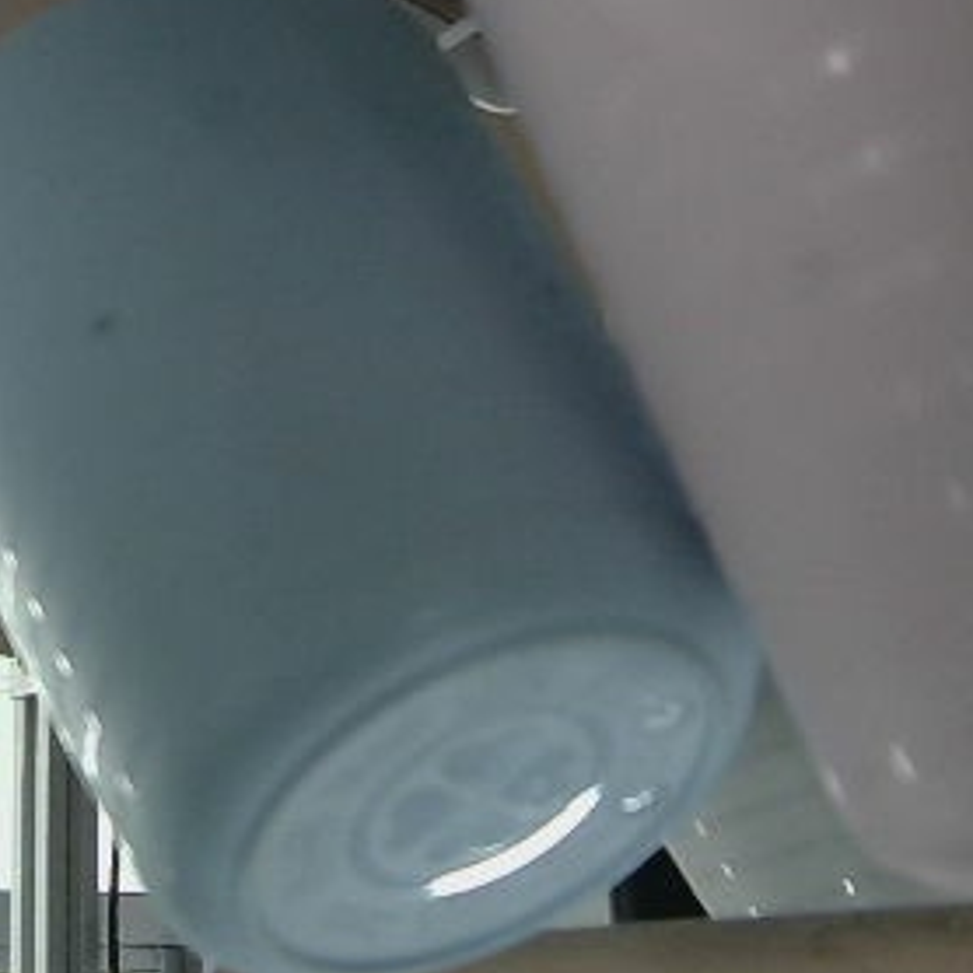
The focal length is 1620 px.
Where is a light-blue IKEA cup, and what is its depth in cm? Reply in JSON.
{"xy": [299, 470], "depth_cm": 13.5}
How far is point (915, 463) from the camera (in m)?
0.098
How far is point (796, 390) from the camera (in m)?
0.105
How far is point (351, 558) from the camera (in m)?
0.130
